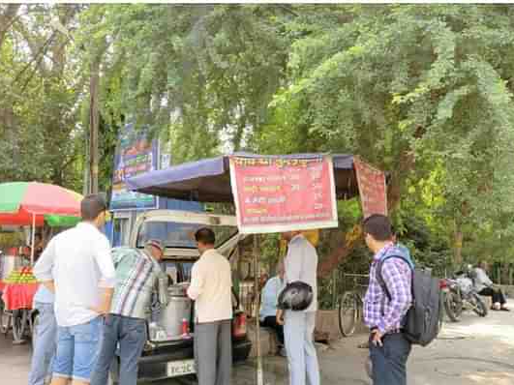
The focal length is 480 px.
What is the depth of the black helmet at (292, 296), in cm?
465.6
